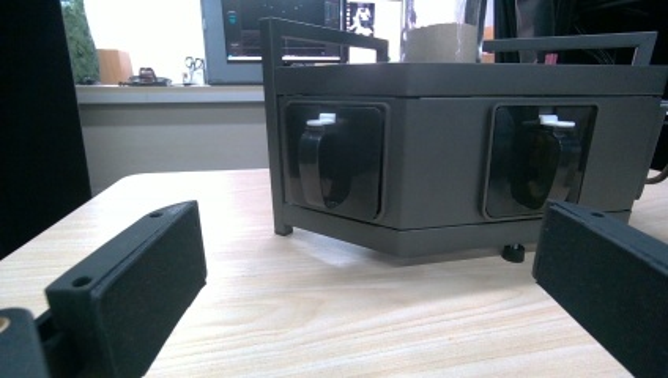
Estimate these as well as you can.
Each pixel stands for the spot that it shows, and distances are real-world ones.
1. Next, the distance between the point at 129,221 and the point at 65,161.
Just about 97.3 centimetres.
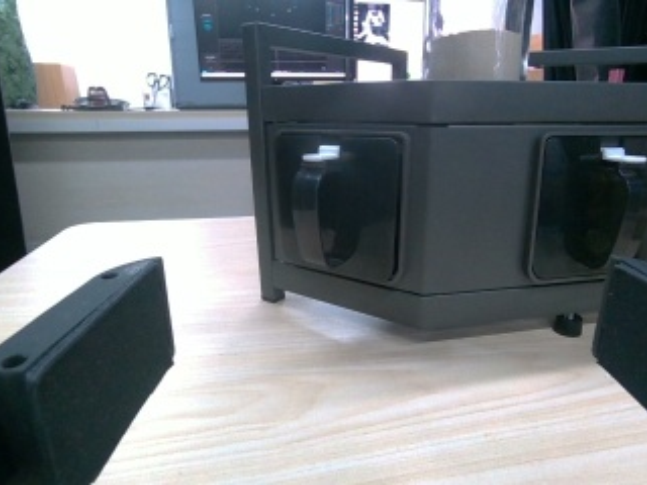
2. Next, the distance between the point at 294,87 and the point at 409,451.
Just about 19.9 centimetres.
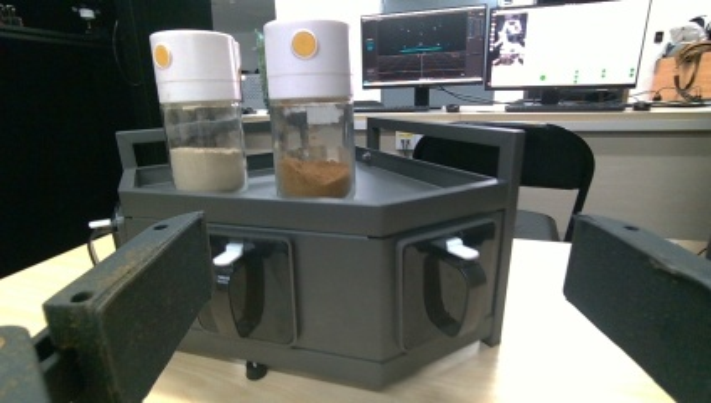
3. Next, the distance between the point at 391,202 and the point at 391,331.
Just about 8.5 centimetres.
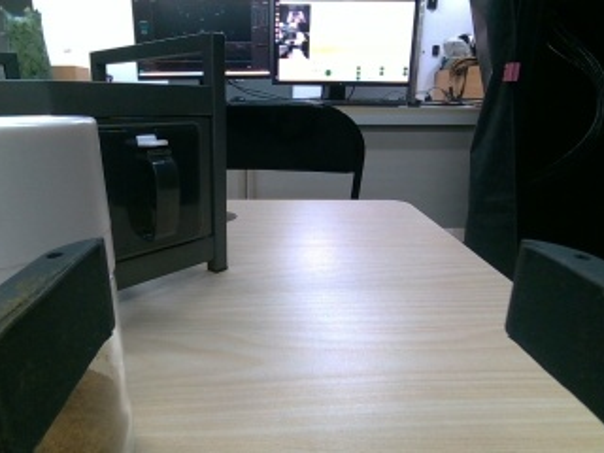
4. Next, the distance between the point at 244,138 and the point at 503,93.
Just about 80.5 centimetres.
